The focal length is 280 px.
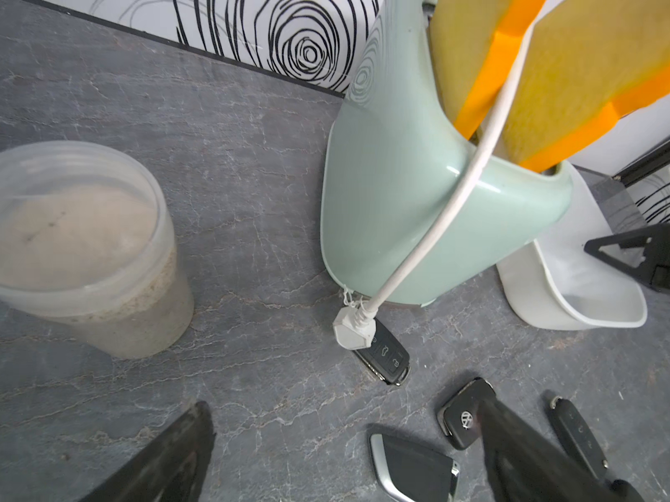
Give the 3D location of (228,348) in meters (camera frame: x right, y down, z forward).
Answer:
(-0.081, 0.070, 0.219)

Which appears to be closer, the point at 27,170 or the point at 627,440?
the point at 27,170

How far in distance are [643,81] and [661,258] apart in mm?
287

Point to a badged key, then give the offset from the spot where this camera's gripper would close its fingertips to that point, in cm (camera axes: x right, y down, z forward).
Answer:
(464, 419), offset (10.8, 8.5, 14.3)

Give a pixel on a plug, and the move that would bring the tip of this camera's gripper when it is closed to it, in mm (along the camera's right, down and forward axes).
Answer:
(351,333), offset (9, 7, 114)

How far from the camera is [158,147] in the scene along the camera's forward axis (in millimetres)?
273

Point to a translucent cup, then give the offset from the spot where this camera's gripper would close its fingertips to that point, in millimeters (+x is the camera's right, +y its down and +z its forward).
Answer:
(64,243), offset (-102, -54, 11)

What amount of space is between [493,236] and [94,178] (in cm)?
20.3

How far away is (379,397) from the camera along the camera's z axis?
0.787ft

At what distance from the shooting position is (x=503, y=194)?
0.492 feet

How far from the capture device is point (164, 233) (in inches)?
4.80

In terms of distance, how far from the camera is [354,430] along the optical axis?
223 millimetres

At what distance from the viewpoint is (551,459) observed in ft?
0.209

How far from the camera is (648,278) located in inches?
11.66

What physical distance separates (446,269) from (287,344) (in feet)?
0.454

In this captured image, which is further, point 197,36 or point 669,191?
point 669,191

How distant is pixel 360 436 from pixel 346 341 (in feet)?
0.239

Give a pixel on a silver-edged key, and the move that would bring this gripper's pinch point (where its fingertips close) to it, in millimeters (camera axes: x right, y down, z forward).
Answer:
(411,469), offset (55, 105, 116)

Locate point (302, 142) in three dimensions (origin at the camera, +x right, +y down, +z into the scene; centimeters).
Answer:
(-3.7, -12.2, 33.8)

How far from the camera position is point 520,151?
0.530 ft

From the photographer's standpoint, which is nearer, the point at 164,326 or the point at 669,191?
the point at 164,326
